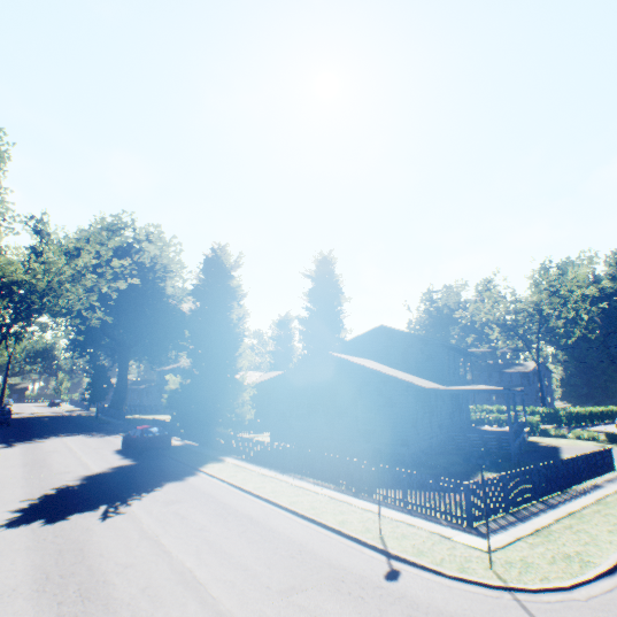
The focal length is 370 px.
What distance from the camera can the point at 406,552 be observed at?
9631 millimetres

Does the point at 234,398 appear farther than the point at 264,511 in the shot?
Yes

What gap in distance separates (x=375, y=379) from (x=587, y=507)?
1179 cm

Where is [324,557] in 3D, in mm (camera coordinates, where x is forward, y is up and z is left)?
(9516, -6293, -412)

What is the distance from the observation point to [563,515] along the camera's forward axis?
12.7 meters

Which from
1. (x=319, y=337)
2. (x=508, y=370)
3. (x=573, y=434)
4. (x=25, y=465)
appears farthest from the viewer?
(x=508, y=370)

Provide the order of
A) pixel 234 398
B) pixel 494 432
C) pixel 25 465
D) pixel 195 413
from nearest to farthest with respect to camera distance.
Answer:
pixel 25 465 → pixel 195 413 → pixel 234 398 → pixel 494 432

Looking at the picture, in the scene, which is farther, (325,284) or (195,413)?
(325,284)

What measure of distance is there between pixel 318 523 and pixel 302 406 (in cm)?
1864

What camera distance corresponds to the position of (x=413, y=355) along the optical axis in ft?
106

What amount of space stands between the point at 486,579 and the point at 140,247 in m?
58.7

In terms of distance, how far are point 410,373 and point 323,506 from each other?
1745 cm

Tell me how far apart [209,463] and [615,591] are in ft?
58.7

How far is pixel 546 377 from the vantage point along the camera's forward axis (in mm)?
77165

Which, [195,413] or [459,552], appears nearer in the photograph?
[459,552]

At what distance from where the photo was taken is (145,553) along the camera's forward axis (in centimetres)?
966

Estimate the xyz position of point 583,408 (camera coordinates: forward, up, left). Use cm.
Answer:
(5420, -1475, -4041)

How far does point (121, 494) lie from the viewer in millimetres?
14957

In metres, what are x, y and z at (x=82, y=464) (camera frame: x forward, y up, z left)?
(20.74, -8.62, 12.45)

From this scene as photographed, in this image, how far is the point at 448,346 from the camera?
3115 cm

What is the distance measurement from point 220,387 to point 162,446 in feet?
19.4

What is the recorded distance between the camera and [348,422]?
2380 centimetres

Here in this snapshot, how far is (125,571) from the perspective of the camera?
8690 mm
